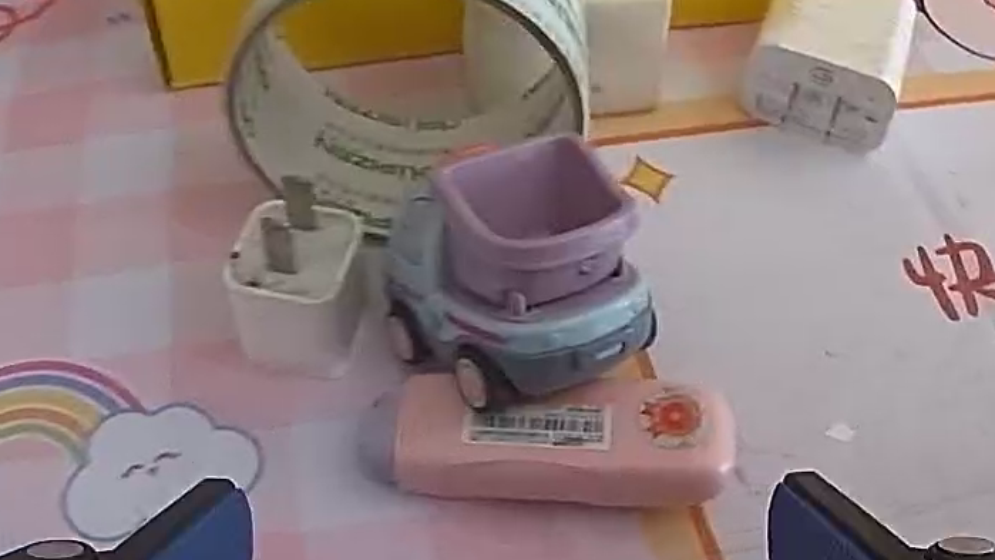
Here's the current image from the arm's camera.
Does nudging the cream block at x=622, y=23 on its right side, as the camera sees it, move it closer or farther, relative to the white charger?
farther
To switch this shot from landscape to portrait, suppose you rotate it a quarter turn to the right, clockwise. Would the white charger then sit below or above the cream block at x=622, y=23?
below
